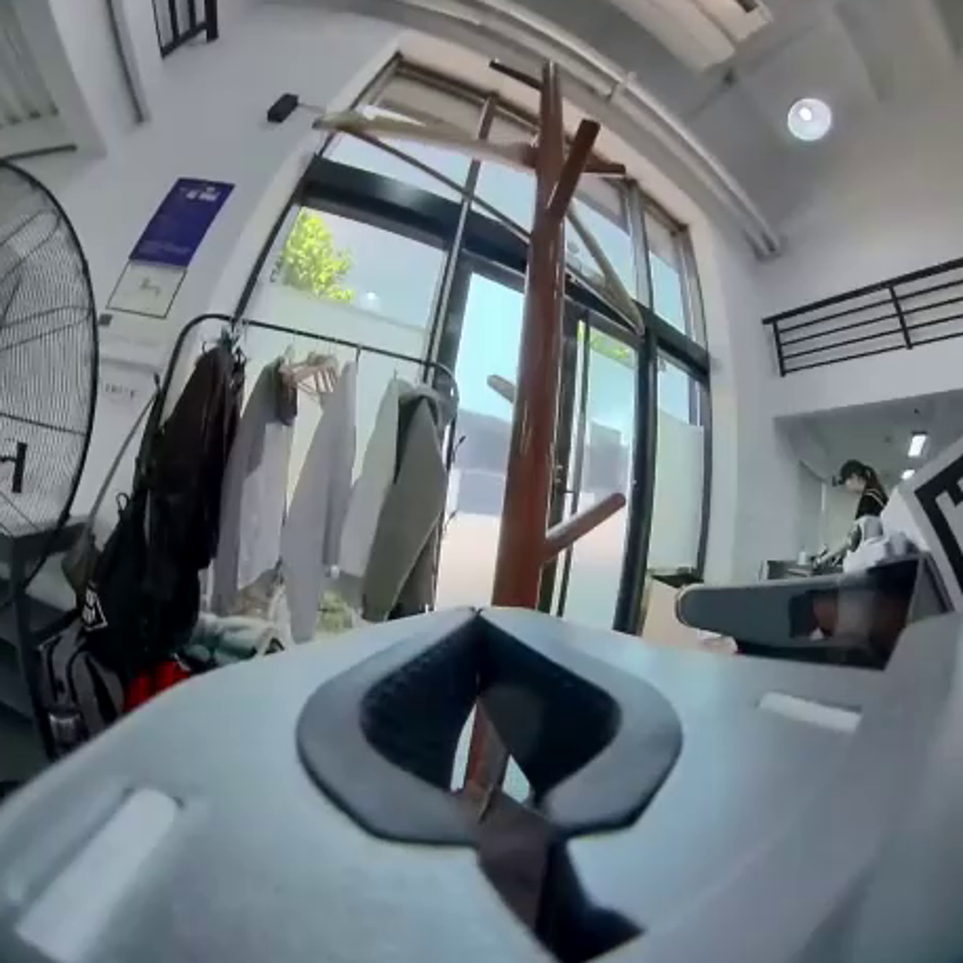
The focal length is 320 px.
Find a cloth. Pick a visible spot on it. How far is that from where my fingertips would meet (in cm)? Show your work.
Where the fingertips would meet: pixel (497, 604), depth ≈ 11.0 cm
Cloth: pixel (310, 544), depth ≈ 73.4 cm
Forward = object depth − fingertip depth = 73.4 − 11.0 = 62.4 cm
Right of the fingertips ≈ -42.3 cm
Down from the fingertips ≈ 16.3 cm
Straight-line distance = √(forward² + right² + down²) = √(62.4² + (-42.3)² + 16.3²) = 77.1 cm
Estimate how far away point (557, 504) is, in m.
1.736
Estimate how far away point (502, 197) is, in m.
1.796
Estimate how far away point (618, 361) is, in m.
2.078
